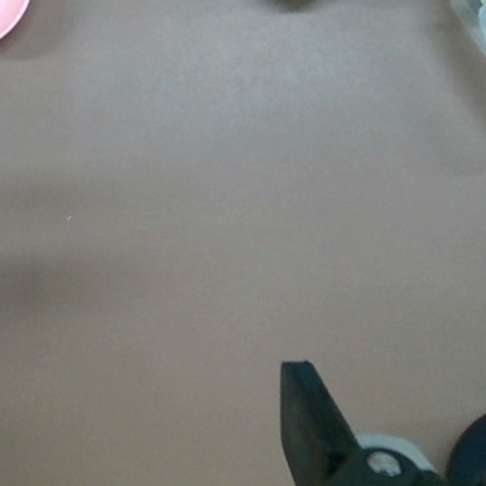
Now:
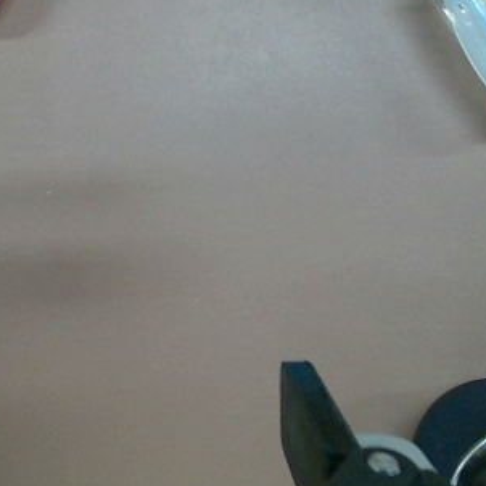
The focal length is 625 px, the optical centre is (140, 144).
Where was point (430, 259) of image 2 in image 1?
[461, 283]
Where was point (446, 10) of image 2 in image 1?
[479, 29]
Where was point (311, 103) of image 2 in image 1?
[340, 124]
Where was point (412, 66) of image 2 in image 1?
[442, 86]
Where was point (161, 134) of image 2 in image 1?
[187, 157]
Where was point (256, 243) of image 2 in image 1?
[285, 269]
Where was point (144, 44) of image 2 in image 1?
[168, 64]
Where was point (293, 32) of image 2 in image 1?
[322, 52]
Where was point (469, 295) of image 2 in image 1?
out of view
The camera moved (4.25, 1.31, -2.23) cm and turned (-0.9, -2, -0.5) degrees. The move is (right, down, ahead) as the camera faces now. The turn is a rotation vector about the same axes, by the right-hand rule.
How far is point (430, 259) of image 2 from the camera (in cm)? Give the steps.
Match in image 1: (461, 283)
Lens distortion: small
Without the rotation = (461, 283) rotated by (0.9, 2, 0.5) degrees = (487, 278)
Disparity in x = 487 - 430 = 57 px
Pixels from centre = 487 - 140 = 347 px
Depth = (focal length × move right - pixels from centre × move ahead) / disparity = (625 × 4.25 - 347 × (-2.23)) / 57 = (2656.25 - (-773.81)) / 57 = 3430.06 / 57 = 60.2 cm
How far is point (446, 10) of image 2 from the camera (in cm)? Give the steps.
Match in image 1: (479, 29)
Lens distortion: small
Without the rotation = (479, 29) rotated by (0.9, 2, 0.5) degrees = (510, 20)
Disparity in x = 510 - 446 = 64 px
Pixels from centre = 510 - 140 = 370 px
Depth = (focal length × move right - pixels from centre × move ahead) / disparity = (625 × 4.25 - 370 × (-2.23)) / 64 = (2656.25 - (-825.1)) / 64 = 3481.35 / 64 = 54.4 cm
